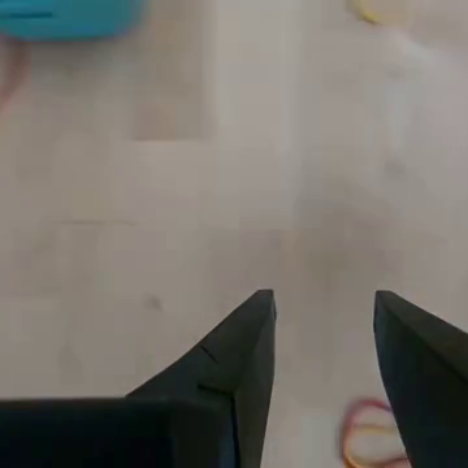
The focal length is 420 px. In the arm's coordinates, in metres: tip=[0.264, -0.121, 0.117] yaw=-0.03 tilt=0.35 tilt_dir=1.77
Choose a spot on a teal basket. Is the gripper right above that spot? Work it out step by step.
Teal basket: pixel (34, 20)
Going straight down, the gripper lands at: (318, 267)
Offset right in the image ≈ -0.137 m
Offset up in the image ≈ 0.120 m
Image right, in the arm's axes = (cos(yaw), sin(yaw)) = (cos(-0.03), sin(-0.03)) = (1.000, -0.030)
Image up, in the arm's axes = (-sin(yaw), cos(yaw)) = (0.030, 1.000)
Move = offset right × image right + offset up × image up = -0.137 × (1.000, -0.030) + 0.120 × (0.030, 1.000) = (-0.133, 0.124) m
Target = tip + move = (0.264, -0.121) + (-0.133, 0.124) = (0.131, 0.003) m
Length of the move = √((-0.133)² + 0.124²) = 0.182 m
Lined up (within 0.02 m)? 0.182 ≥ 0.02, so no
